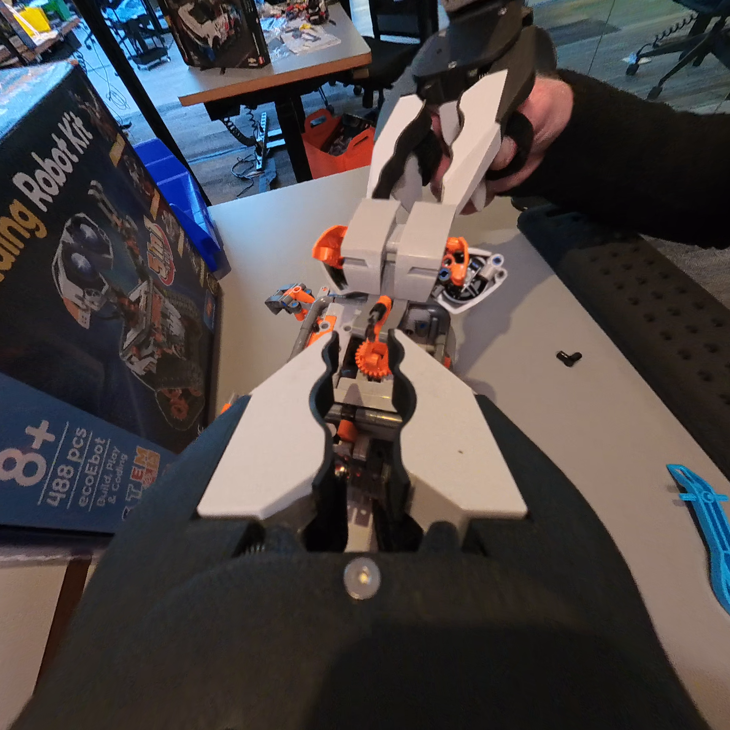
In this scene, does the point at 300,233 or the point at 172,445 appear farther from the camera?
the point at 300,233

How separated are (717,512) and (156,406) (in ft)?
1.329

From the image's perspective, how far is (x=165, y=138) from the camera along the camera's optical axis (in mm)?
1131

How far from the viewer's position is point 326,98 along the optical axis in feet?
8.416

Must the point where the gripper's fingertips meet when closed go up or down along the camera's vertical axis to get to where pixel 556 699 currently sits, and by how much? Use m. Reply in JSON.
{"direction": "down", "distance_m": 0.057}

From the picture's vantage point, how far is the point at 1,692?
0.718ft

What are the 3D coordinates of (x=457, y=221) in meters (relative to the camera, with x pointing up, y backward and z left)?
(0.196, -0.419, -0.127)

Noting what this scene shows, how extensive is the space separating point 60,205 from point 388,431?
241mm

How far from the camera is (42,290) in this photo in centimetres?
16.4

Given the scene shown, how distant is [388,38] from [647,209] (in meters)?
2.393

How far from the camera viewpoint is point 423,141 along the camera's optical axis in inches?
8.79

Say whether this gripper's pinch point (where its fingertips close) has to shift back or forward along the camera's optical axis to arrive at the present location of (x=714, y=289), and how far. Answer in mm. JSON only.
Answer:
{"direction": "forward", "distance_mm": 1022}

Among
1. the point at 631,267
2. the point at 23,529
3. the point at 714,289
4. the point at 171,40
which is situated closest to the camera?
the point at 23,529

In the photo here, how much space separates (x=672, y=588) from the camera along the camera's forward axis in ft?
0.656

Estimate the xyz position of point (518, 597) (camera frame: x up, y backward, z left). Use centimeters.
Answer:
(-3.6, -4.7, -2.3)

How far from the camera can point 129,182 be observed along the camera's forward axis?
0.262 metres

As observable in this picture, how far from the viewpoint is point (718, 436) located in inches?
9.08

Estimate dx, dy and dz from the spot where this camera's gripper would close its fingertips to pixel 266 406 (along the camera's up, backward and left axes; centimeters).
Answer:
(-2.8, 6.2, 2.9)

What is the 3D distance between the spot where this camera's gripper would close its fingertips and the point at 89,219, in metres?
0.212

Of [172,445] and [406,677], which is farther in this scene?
[172,445]

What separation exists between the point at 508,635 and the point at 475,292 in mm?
168

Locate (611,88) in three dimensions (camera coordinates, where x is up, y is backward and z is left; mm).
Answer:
(217, -241, -194)

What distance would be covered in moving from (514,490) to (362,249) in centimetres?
13.0

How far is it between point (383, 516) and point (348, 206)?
17.12 inches

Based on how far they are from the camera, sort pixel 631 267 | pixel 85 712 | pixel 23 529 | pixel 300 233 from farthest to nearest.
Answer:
pixel 300 233, pixel 631 267, pixel 23 529, pixel 85 712

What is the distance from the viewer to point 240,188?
2.076 meters
